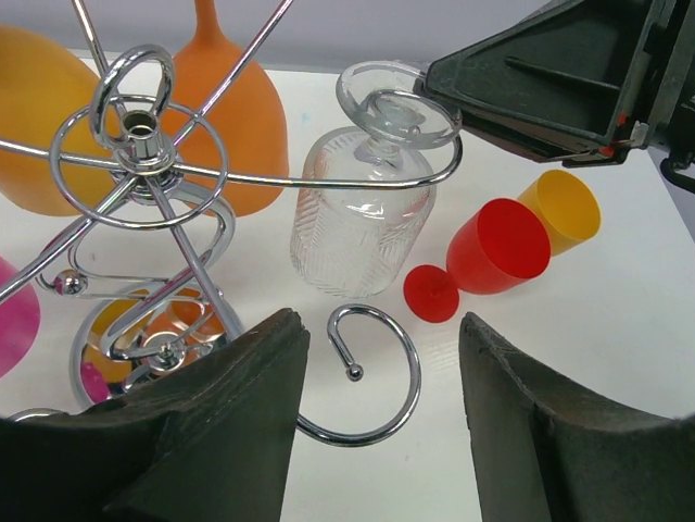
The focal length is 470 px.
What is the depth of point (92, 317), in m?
0.412
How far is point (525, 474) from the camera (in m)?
0.068
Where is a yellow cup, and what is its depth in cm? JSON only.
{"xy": [559, 200], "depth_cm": 52.4}
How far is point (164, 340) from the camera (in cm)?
42.3
